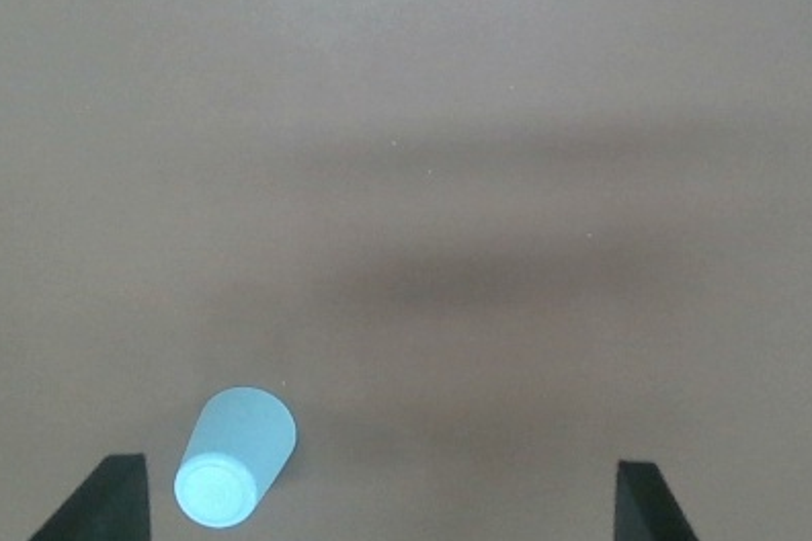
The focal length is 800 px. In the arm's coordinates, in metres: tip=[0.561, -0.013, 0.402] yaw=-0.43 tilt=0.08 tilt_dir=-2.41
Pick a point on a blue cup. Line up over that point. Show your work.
Blue cup: at (234, 460)
Where the gripper would land: (439, 162)
Error right in the image ≈ -0.136 m
Error up in the image ≈ -0.188 m
Image right, in the arm's axes = (cos(yaw), sin(yaw)) = (cos(-0.43), sin(-0.43)) = (0.909, -0.417)
Image up, in the arm's axes = (-sin(yaw), cos(yaw)) = (0.417, 0.909)
Move = error right × image right + error up × image up = -0.136 × (0.909, -0.417) + (-0.188) × (0.417, 0.909) = (-0.202, -0.114) m
Goal = tip + move = (0.561, -0.013) + (-0.202, -0.114) = (0.359, -0.127) m
Distance to move = √((-0.202)² + (-0.114)²) = 0.232 m
Lined up already (within 0.02 m)? 0.232 ≥ 0.02, so no
